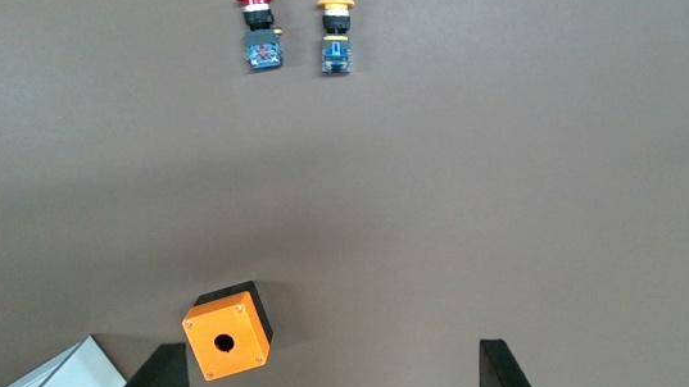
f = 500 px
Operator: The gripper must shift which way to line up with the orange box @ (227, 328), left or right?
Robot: Left.
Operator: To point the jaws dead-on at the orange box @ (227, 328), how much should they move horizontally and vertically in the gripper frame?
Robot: Left by 137 millimeters, down by 156 millimeters.
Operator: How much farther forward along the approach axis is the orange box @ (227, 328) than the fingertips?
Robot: Approximately 361 millimeters.
